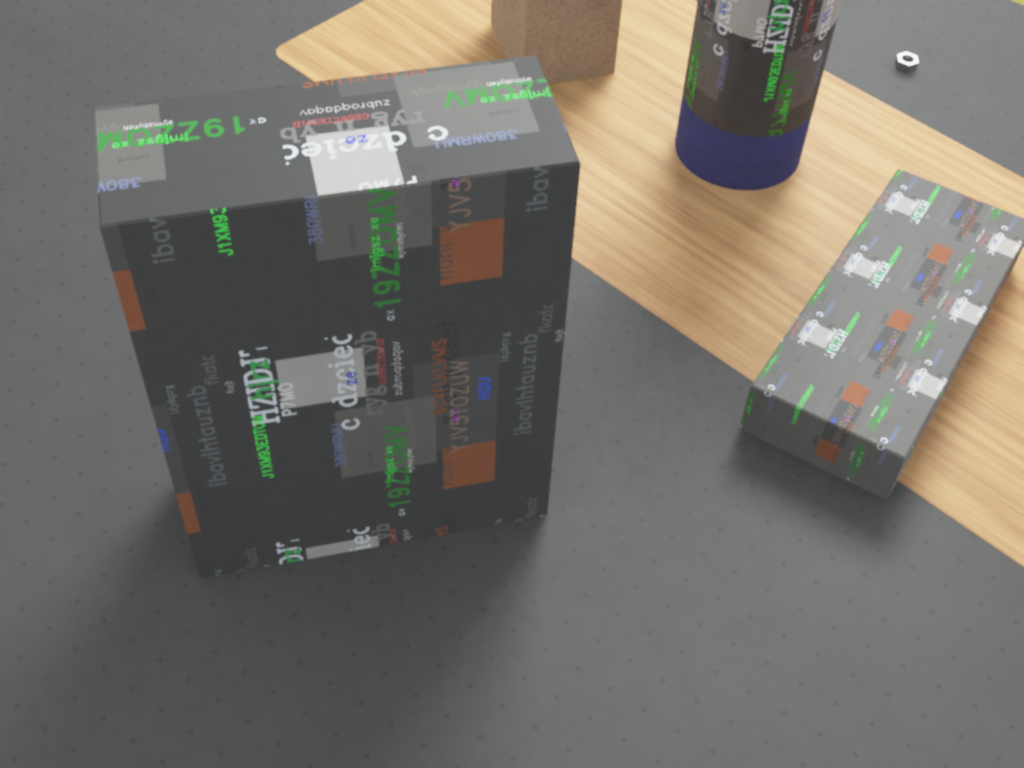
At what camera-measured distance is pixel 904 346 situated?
25.32 inches

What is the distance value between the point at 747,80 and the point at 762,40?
2.7cm

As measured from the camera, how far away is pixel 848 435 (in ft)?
1.999

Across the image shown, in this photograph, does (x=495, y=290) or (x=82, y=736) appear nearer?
(x=495, y=290)

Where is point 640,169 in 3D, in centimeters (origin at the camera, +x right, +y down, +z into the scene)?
(7.6, -12.7, 77.4)

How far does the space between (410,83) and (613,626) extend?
0.832 feet

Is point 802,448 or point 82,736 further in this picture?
point 802,448

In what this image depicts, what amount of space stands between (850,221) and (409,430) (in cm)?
33.8

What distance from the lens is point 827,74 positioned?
0.840 m

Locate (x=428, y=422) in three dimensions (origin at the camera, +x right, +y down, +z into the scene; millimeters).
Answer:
(-34, 16, 537)

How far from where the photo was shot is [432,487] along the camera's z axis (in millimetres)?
573

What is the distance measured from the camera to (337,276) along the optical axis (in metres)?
0.462

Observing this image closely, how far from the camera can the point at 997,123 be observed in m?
0.813

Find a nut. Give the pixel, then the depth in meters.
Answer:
[906,62], 0.840 meters

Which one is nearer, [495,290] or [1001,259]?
[495,290]

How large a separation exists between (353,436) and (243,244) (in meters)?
0.118

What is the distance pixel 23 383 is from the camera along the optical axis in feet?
2.147

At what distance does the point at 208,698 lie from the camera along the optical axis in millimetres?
549
